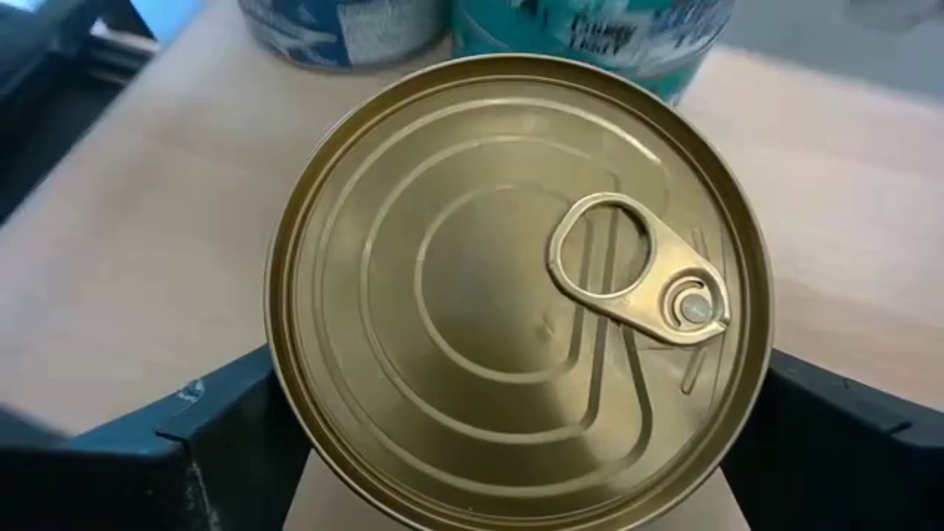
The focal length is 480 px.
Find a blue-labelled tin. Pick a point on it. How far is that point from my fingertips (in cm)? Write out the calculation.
Where the fingertips would meet: pixel (516, 346), depth ≈ 10.9 cm
Blue-labelled tin: pixel (643, 39), depth ≈ 11.3 cm
Forward = object depth − fingertip depth = 11.3 − 10.9 = 0.4 cm
Right of the fingertips ≈ 3.0 cm
Down from the fingertips ≈ -7.2 cm
Straight-line distance = √(forward² + right² + down²) = √(0.4² + 3.0² + (-7.2)²) = 7.8 cm
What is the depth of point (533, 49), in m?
0.120
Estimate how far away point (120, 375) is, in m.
0.124
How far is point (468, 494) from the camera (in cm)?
7.2
